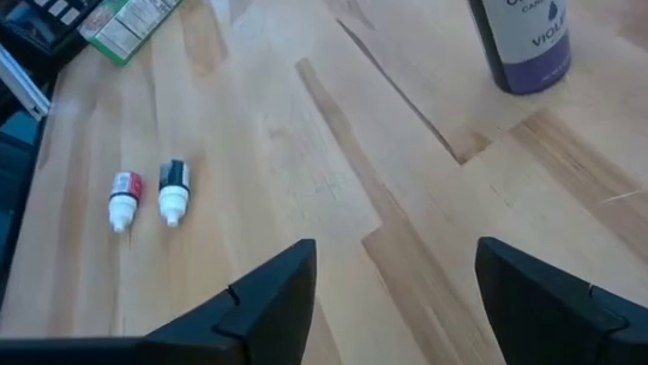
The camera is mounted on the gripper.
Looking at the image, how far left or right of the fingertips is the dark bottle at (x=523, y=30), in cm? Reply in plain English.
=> 4.8 cm right, approximately.
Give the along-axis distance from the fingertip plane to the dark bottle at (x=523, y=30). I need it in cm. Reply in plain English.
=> The dark bottle at (x=523, y=30): 6.2 cm.
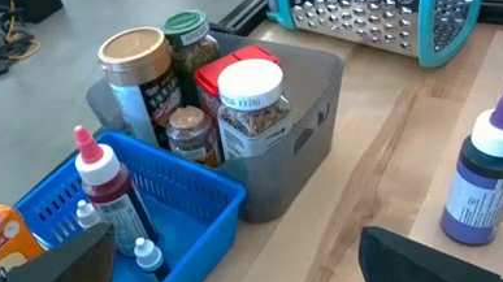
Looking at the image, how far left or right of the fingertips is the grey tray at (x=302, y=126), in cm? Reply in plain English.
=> 6.5 cm right, approximately.
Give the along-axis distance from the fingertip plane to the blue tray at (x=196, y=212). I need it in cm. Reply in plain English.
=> The blue tray at (x=196, y=212): 21.9 cm.
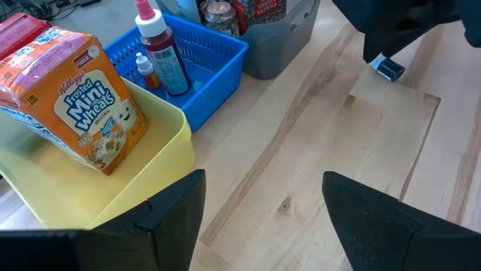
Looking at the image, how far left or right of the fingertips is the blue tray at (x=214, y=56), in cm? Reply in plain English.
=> 4.6 cm left, approximately.
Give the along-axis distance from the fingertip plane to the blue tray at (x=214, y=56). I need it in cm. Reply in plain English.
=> The blue tray at (x=214, y=56): 22.1 cm.
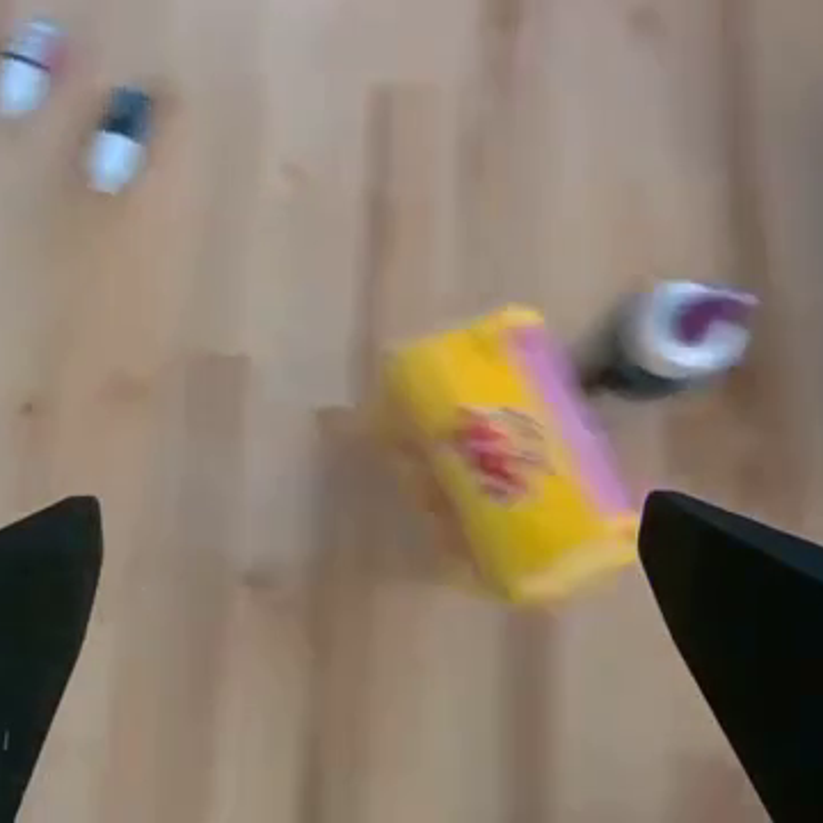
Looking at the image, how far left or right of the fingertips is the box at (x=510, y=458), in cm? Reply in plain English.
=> 3.7 cm right, approximately.
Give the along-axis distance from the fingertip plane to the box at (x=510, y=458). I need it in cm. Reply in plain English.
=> The box at (x=510, y=458): 7.3 cm.
